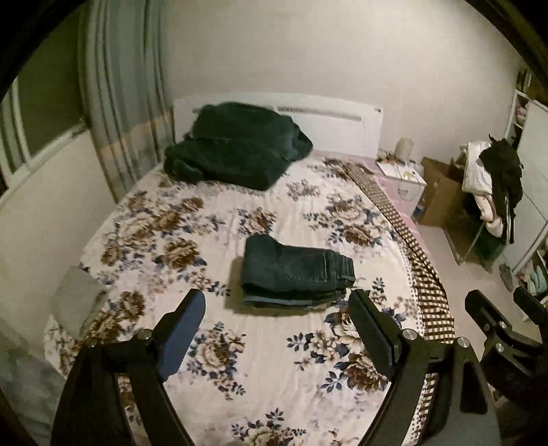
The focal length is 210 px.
The depth at pixel (228, 98) is 137 centimeters.
Depth-wise, pixel (156, 171) exceeds pixel (333, 396) by 78 centimeters.
From the camera's viewpoint, the farther of pixel (431, 328) and pixel (431, 249) is pixel (431, 249).
The camera's distance to pixel (358, 399) comes out to 42 centimeters.
The actual distance between pixel (333, 396) and pixel (431, 328) is close to 42 centimeters.
Pixel (290, 383) has a depth from the camera of 46 centimeters.
The distance from pixel (290, 383) to pixel (156, 171) is 140 centimeters.
Going straight from pixel (358, 399) to pixel (228, 98) covers 189 centimeters.
